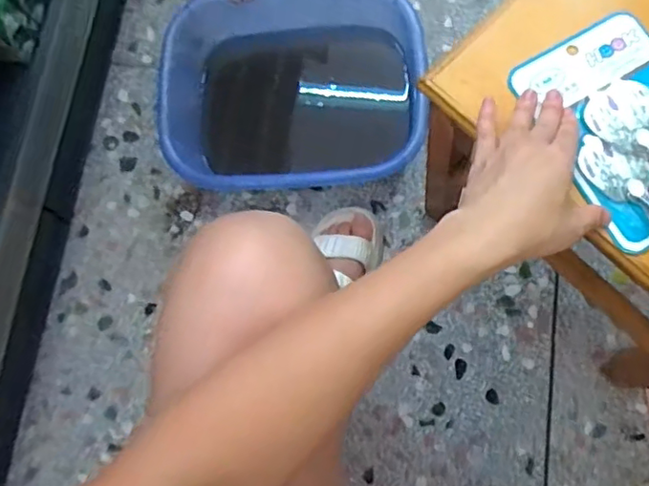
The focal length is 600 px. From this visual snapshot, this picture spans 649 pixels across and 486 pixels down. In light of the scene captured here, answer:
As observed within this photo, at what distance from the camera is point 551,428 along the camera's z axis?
30.38 inches

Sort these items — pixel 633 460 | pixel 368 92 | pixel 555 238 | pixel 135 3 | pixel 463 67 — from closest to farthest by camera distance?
pixel 555 238 → pixel 463 67 → pixel 633 460 → pixel 368 92 → pixel 135 3

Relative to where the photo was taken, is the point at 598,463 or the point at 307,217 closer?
the point at 598,463

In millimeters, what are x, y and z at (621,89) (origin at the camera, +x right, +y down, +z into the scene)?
(238, -123, 446)

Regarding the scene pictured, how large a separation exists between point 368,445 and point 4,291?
1.604ft

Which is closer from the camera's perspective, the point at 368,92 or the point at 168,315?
the point at 168,315

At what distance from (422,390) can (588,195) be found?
45.1 cm

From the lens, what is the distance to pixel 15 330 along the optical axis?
0.808 metres

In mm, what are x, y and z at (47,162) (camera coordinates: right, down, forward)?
(-349, -105, 836)

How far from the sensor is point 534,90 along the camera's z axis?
1.515 ft

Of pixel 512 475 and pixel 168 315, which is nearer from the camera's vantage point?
pixel 168 315

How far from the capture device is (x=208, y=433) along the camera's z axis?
30.9 cm

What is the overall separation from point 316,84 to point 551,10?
1.433 ft

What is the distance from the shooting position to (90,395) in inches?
35.92

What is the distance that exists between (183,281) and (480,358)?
1.737ft

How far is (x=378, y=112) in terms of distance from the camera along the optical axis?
0.912 metres

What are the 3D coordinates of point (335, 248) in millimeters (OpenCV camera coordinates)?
(19, 7, 809)

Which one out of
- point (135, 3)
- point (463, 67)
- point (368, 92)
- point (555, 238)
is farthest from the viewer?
point (135, 3)

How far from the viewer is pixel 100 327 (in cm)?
92.5

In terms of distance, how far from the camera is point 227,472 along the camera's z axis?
0.304 m

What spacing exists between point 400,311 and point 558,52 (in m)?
0.278

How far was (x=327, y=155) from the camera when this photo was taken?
91.8 cm

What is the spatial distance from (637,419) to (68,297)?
81.1 centimetres
